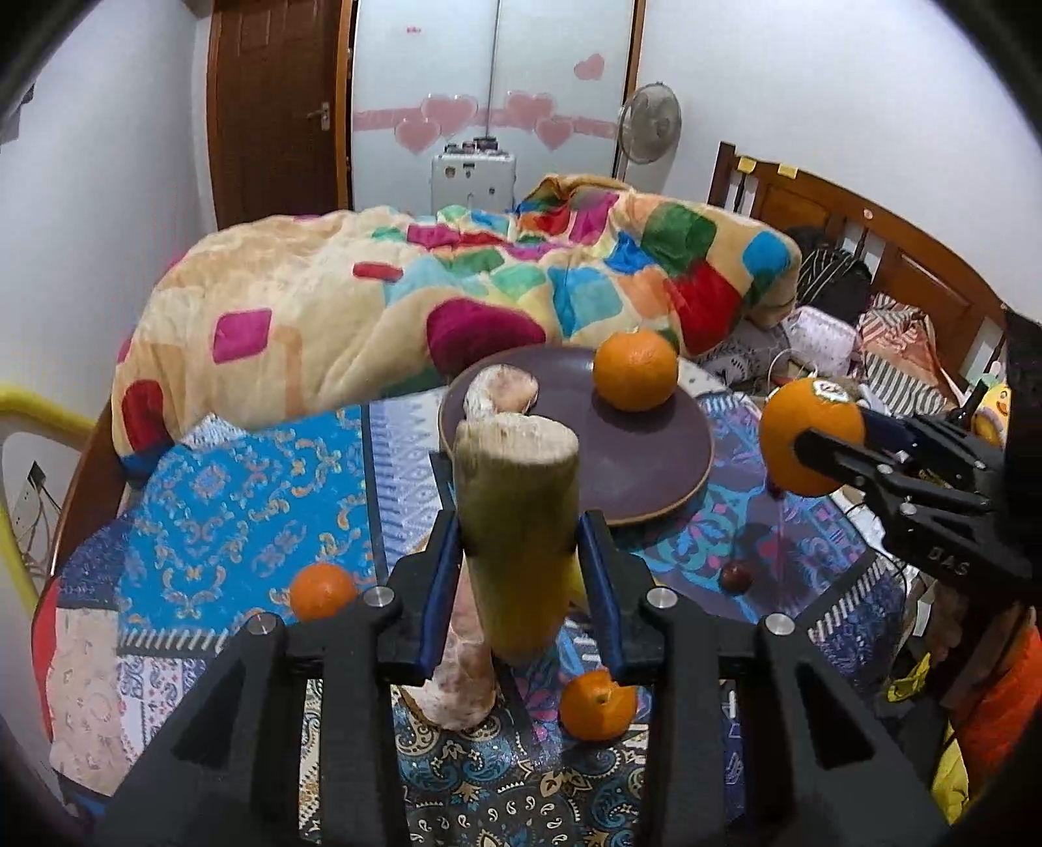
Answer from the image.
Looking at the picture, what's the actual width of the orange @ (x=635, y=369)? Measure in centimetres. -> 6.6cm.
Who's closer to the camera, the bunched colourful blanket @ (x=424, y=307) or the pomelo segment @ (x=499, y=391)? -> The pomelo segment.
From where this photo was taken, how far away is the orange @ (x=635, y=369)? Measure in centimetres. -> 27.5cm.
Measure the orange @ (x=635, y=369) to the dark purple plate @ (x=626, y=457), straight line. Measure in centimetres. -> 6.2cm.
